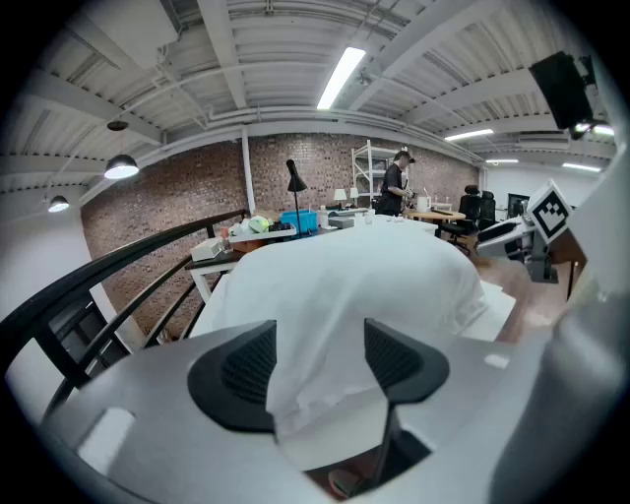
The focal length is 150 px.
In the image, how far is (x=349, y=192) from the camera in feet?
10.050

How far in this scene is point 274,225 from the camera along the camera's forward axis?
861 millimetres

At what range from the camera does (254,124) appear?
219.5 cm

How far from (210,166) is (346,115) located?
9.035 feet

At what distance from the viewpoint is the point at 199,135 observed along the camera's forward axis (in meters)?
1.881

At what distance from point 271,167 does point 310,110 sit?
4.141ft

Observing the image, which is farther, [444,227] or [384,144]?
[384,144]

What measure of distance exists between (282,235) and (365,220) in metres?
0.707

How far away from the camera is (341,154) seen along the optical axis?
109.59 inches

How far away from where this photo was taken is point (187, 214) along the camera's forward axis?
7.734 feet

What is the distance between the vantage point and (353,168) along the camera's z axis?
286.0 cm

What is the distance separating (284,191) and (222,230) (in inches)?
79.36

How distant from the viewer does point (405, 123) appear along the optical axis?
7.743ft

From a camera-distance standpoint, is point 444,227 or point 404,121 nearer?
point 444,227

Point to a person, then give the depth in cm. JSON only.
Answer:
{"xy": [394, 181], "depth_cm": 170.1}

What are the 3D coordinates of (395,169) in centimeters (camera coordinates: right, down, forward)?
(99.8, -103.8, 170.6)

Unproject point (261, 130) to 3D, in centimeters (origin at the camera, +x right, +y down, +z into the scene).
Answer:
(-108.7, -222.7, 226.9)

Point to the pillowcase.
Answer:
(345, 286)

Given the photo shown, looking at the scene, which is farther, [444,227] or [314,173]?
[314,173]
